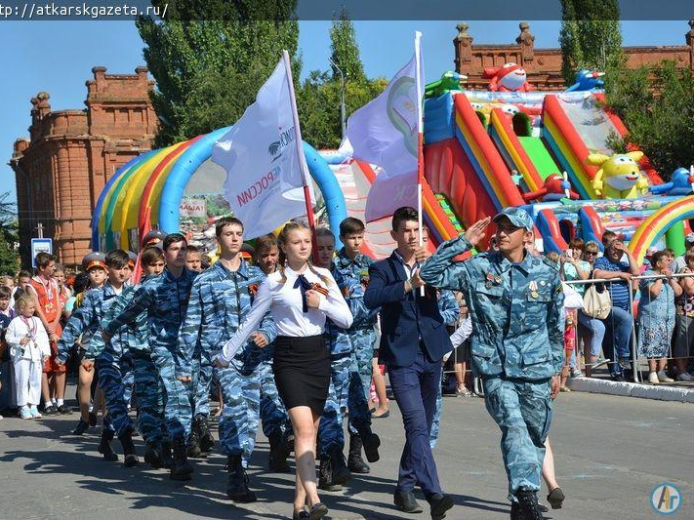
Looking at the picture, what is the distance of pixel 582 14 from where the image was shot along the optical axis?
49.1 metres

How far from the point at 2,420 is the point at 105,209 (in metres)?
10.4

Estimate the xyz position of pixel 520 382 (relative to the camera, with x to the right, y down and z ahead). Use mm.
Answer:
(958, 678, 6336)

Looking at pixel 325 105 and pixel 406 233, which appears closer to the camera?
pixel 406 233

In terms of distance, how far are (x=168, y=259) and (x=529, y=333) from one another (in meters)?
3.53

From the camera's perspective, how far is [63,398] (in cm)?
1481

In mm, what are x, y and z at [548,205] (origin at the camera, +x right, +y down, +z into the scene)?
(4354, -1184, 24867)

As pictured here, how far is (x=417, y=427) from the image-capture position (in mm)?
6823

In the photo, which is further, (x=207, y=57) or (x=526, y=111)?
(x=207, y=57)

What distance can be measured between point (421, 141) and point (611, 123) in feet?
78.5

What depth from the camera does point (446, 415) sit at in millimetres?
11925

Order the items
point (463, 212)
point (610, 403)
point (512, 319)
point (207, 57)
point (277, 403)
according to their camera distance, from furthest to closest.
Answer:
point (207, 57), point (463, 212), point (610, 403), point (277, 403), point (512, 319)

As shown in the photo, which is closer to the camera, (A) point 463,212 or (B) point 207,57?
(A) point 463,212

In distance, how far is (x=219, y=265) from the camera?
8.29 meters

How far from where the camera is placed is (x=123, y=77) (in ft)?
191

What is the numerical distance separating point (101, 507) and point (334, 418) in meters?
1.67

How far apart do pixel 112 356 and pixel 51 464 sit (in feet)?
3.38

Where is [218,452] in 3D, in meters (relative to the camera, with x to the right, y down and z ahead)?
(-1.11, 1.66, 9.94)

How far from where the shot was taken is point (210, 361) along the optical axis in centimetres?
847

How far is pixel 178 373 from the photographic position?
338 inches

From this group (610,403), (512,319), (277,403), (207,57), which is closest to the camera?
(512,319)

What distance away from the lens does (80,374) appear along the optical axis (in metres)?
11.7

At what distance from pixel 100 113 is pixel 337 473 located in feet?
169
